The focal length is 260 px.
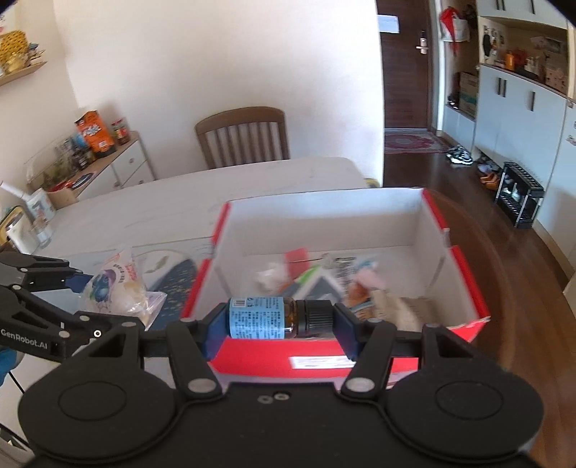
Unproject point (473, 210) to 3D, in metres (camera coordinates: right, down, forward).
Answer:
(1.380, -0.256, 1.559)

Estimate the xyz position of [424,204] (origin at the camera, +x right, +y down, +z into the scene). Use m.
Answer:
(0.188, -0.054, 0.317)

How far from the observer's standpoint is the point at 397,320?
256mm

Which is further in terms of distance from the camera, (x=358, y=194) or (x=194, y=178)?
(x=194, y=178)

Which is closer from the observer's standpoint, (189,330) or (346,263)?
(189,330)

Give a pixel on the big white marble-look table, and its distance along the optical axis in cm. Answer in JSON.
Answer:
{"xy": [173, 202], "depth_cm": 62.2}

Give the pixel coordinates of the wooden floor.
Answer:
(522, 281)

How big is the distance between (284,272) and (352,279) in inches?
3.66

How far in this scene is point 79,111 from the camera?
1.072 metres

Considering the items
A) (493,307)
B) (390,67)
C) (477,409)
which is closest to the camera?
(477,409)

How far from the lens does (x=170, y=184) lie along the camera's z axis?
70.6 centimetres

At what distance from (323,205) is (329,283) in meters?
0.125

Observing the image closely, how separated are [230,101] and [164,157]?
0.495 meters

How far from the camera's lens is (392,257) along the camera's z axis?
1.245 ft

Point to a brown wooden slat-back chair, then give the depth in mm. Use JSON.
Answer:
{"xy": [245, 137], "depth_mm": 1236}

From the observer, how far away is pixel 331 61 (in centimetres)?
100.2

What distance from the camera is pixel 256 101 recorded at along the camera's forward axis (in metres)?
1.151

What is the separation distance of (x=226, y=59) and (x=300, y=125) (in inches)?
19.51

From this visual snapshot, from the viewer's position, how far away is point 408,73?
2247 mm

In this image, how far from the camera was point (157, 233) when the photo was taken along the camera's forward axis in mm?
534
